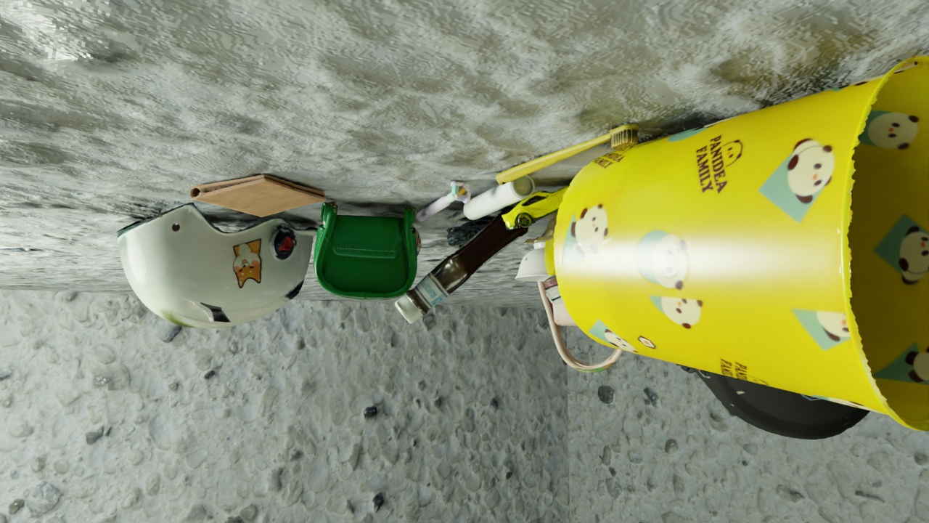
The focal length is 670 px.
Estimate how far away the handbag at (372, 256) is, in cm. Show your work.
Edge pixels: (314, 250), (418, 250)
Actual size: about 13.2 cm
Size in pixels = 418 - 314 = 104 px
Distance from the camera = focal length * actual size / size in pixels = 670 * 13.2 / 104 = 85.0 cm
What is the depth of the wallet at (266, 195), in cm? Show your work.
Edge pixels: (190, 191), (326, 200)
Actual size: about 15.5 cm
Size in pixels = sqrt((326 - 190)^2 + (200 - 191)^2) = 136 px
Distance from the camera = focal length * actual size / size in pixels = 670 * 15.5 / 136 = 76.4 cm
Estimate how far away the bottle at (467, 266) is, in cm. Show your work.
Edge pixels: (408, 322), (525, 227)
Actual size: about 19.5 cm
Size in pixels = sqrt((525 - 408)^2 + (322 - 227)^2) = 151 px
Distance from the camera = focal length * actual size / size in pixels = 670 * 19.5 / 151 = 86.5 cm
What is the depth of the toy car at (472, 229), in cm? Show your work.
Edge pixels: (447, 236), (495, 219)
Actual size: about 7.3 cm
Size in pixels = sqrt((495 - 447)^2 + (236 - 219)^2) = 51 px
Distance from the camera = focal length * actual size / size in pixels = 670 * 7.3 / 51 = 95.9 cm
